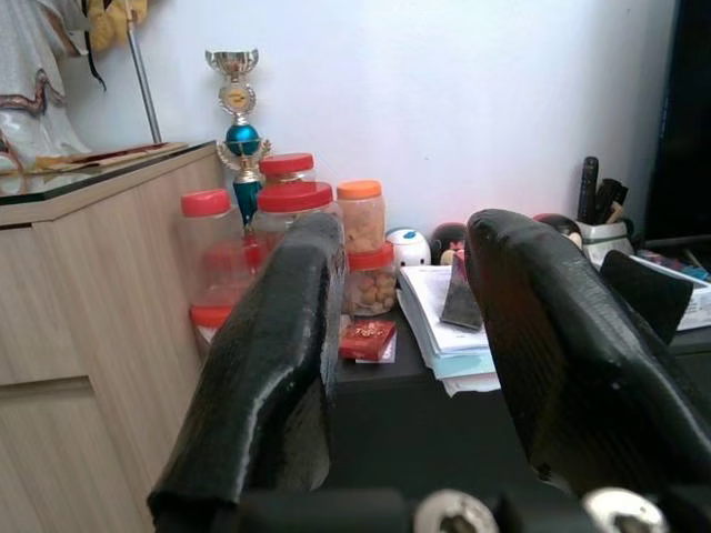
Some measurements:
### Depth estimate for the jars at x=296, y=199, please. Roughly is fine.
Close to 640 millimetres.

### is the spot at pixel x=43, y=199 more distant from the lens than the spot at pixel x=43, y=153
No

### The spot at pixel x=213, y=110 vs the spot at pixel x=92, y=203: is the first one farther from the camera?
Yes

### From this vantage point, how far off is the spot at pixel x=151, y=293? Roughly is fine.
Depth: 539 millimetres.

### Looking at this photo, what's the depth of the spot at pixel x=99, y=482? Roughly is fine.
474 millimetres.

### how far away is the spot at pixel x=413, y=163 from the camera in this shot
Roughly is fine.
Around 943 millimetres.

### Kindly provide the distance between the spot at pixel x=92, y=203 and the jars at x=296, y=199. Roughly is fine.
That's roughly 268 millimetres.

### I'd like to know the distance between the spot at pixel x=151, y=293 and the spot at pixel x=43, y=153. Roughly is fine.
Estimated: 309 millimetres.

